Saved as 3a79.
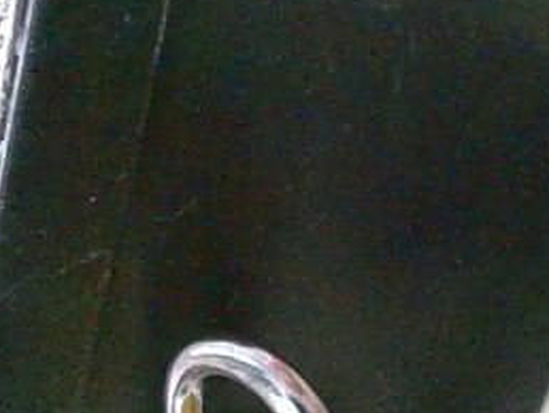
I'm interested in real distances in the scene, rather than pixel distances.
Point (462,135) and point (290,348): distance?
4 centimeters

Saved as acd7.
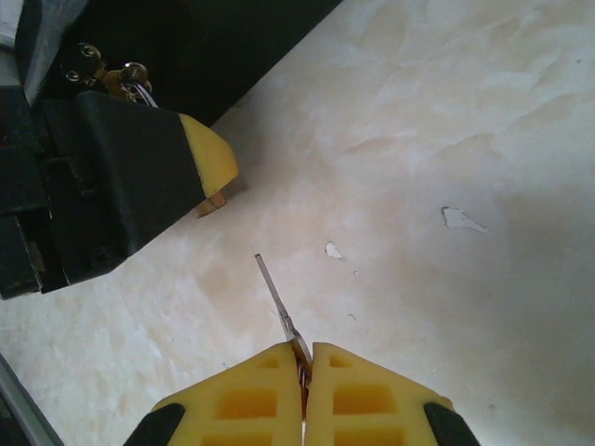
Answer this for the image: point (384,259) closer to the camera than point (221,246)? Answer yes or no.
yes

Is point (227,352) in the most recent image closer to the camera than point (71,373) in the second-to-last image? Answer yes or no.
no

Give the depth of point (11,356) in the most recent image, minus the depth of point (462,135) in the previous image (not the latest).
29 centimeters

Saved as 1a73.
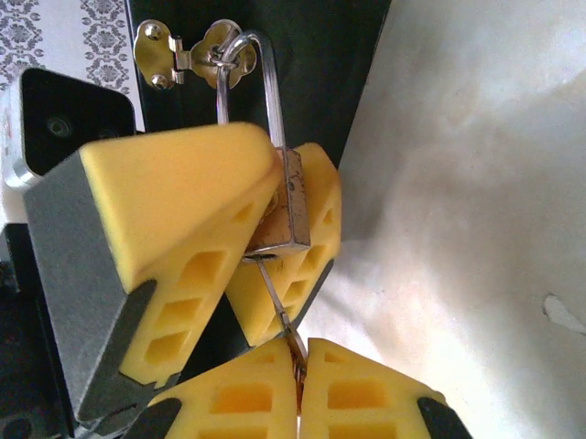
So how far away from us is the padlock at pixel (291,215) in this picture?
9 centimeters

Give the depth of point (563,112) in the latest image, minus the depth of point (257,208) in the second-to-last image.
-12 centimeters

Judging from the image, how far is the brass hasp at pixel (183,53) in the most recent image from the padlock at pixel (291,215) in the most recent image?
6 centimeters

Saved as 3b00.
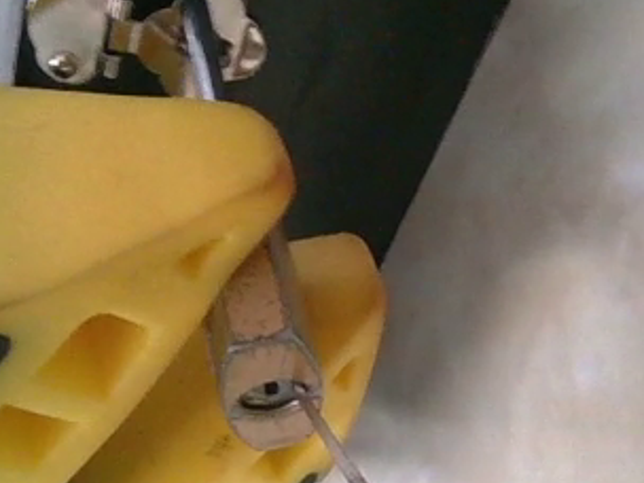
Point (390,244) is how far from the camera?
20 centimeters

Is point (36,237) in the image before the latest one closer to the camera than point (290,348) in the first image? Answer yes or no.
yes

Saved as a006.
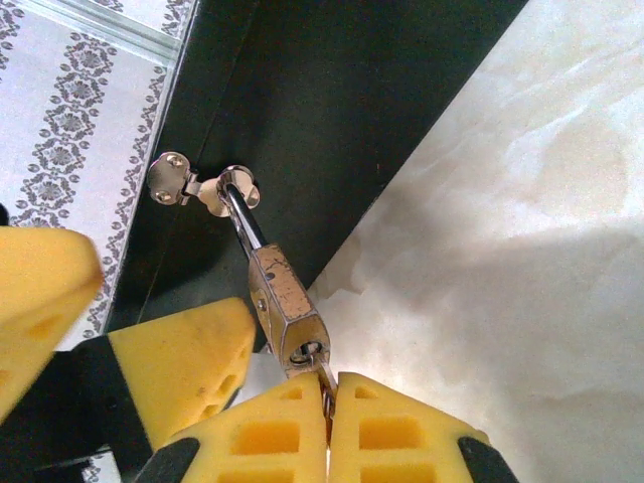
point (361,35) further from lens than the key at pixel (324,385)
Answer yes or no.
yes

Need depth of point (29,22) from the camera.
63 centimeters

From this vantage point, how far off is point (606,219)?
8 centimeters

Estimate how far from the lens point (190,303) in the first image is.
11 centimeters

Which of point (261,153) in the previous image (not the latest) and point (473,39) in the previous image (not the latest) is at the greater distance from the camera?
point (473,39) in the previous image (not the latest)

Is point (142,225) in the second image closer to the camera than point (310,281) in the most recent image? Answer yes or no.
yes

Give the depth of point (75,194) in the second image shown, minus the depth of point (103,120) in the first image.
2 centimeters

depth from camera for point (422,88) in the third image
11 centimeters

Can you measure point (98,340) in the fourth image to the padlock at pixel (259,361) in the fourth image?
2 centimeters

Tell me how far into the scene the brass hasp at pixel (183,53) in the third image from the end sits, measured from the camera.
11 centimeters

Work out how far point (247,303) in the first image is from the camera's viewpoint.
11 centimeters

